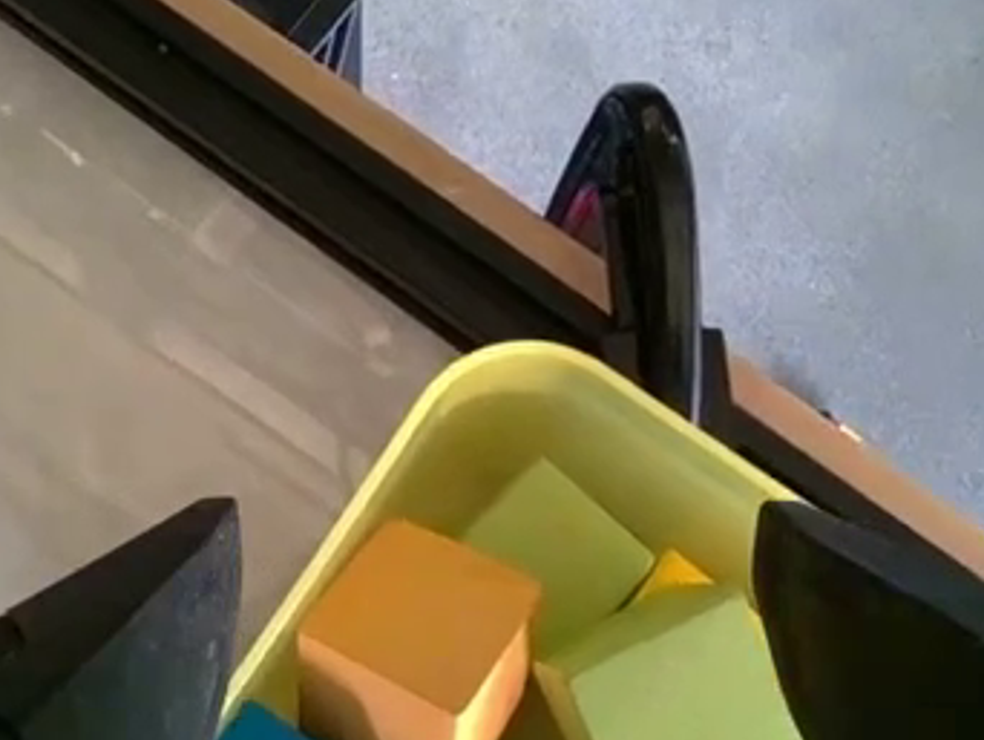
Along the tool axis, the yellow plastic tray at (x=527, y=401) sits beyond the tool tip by 2.0 inches.
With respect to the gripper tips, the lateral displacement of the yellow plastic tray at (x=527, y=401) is 0.4 inches to the right.
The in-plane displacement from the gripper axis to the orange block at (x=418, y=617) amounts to 0.3 inches to the left and 1.0 inches down.
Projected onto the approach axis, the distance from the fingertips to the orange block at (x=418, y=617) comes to 1.1 inches.
